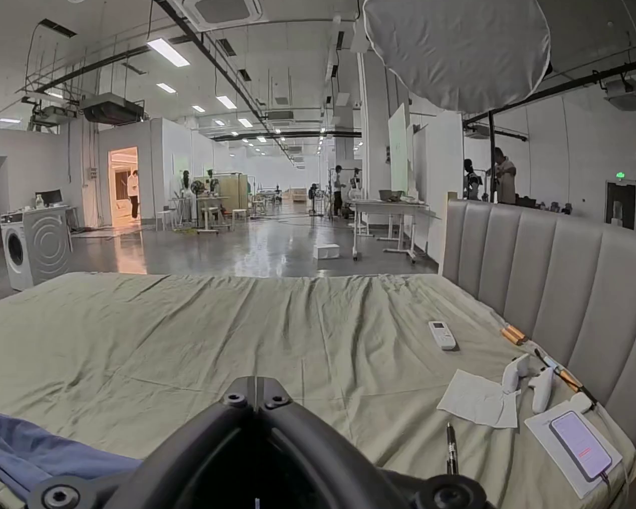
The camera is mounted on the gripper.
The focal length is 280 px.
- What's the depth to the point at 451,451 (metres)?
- 0.361 m
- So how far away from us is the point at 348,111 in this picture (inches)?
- 290.0 in
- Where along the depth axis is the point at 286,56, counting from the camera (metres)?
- 6.674 m
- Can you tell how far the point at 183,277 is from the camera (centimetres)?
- 117.3 cm
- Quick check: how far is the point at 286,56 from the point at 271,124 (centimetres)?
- 206.7 cm
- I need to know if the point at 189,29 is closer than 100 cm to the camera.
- nope
